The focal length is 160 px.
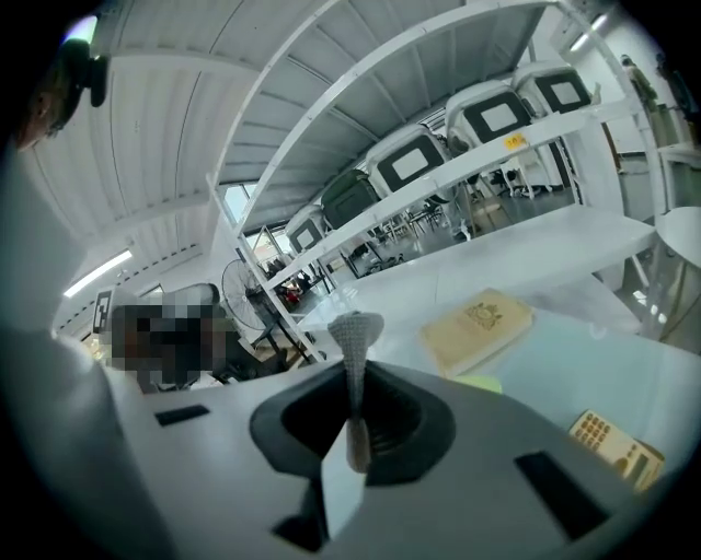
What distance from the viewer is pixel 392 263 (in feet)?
8.959

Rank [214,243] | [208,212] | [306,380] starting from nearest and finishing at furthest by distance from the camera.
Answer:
[306,380], [208,212], [214,243]

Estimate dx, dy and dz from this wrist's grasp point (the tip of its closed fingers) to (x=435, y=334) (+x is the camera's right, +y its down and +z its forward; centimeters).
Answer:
(18.8, 8.0, 23.9)

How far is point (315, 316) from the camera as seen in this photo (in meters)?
1.085

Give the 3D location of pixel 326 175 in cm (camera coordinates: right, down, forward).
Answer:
(-20.1, -68.7, 100.3)

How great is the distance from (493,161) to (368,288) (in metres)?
0.912

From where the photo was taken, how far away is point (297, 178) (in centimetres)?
83.4

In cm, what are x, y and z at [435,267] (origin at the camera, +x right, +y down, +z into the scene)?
(41.4, -4.8, 81.6)

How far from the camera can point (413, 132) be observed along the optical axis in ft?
1.585

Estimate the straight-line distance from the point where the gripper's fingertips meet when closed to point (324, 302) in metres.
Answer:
1.226

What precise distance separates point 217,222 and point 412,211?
4.408 metres

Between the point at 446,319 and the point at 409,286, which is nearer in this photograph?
the point at 446,319

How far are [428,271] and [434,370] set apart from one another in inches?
23.40

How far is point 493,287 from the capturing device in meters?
0.433

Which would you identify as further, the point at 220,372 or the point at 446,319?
the point at 220,372

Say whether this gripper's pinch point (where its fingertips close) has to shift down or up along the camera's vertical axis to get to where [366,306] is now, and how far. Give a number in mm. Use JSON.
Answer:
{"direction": "down", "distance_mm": 102}

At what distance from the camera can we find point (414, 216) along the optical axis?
405.9 centimetres

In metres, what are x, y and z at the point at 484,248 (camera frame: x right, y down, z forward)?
(0.631, -0.137, 0.686)

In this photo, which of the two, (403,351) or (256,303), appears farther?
(256,303)

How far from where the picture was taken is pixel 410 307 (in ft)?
1.999

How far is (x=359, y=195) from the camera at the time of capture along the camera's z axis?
27.80 inches

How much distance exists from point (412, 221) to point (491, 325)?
171.61 inches

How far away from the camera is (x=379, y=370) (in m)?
0.087

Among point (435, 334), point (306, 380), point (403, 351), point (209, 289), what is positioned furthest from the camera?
point (403, 351)

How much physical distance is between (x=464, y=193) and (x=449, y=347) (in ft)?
7.128

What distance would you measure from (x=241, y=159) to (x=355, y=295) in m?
1.231

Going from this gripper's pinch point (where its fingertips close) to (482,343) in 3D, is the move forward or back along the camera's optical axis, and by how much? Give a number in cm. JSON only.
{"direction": "forward", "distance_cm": 14.4}
